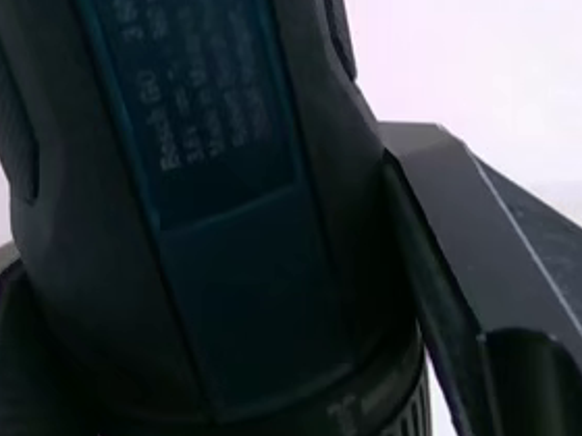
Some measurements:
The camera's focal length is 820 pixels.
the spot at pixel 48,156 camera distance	6 cm
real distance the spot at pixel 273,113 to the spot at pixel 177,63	1 cm
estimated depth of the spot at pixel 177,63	6 cm
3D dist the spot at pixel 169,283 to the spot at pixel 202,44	2 cm
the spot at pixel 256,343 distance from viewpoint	7 cm
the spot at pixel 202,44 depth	6 cm
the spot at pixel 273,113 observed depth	6 cm
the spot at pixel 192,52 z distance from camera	6 cm
